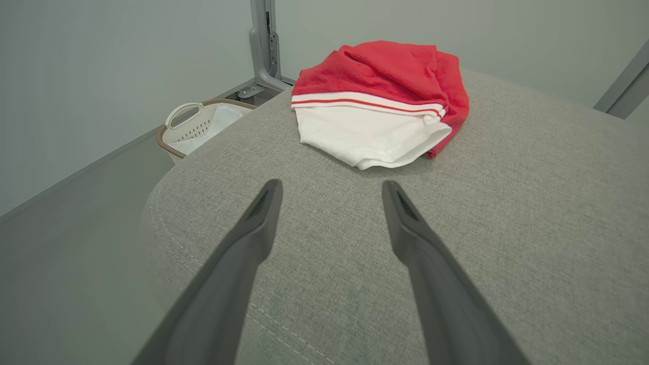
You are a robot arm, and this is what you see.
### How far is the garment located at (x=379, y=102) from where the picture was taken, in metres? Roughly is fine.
0.26 m

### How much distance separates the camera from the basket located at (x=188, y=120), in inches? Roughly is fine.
25 in

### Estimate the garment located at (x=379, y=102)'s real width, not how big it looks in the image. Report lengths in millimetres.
186 mm

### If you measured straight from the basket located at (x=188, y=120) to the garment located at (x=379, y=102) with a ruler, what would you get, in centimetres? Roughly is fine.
57 cm

